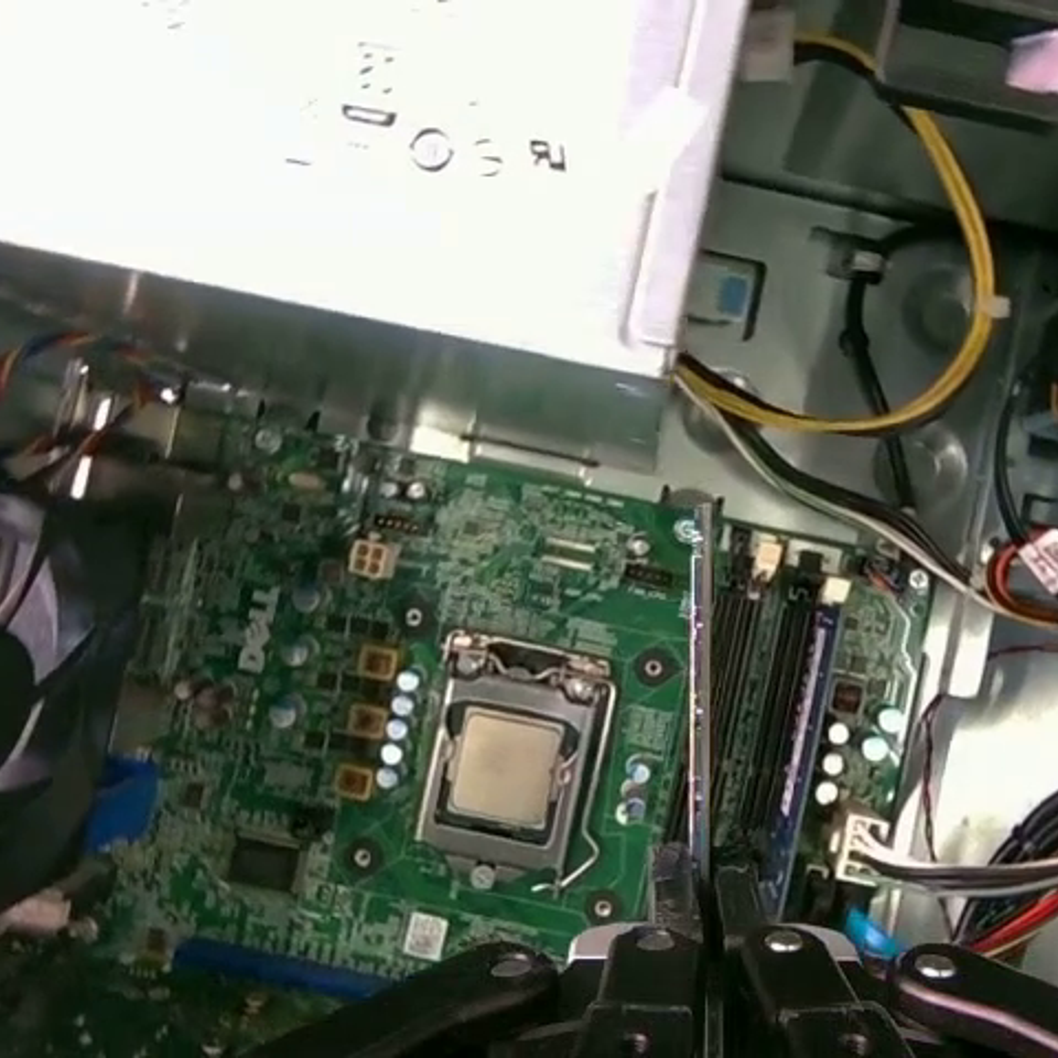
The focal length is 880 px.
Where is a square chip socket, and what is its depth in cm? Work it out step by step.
Location: (527, 710)
Edges: (501, 875), (536, 644)
Apparent size = sqrt((536 - 501)^2 + (875 - 644)^2) = 234 px
Real size ≈ 7.1 cm
Depth = focal length * real size / apparent size = 880 * 7.1 / 234 = 26.7 cm
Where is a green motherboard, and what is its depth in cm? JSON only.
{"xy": [415, 655], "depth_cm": 26.9}
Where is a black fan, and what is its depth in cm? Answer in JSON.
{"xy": [42, 583], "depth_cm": 20.0}
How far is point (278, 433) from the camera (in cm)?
27.1
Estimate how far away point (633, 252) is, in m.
0.128
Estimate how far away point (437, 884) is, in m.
0.267
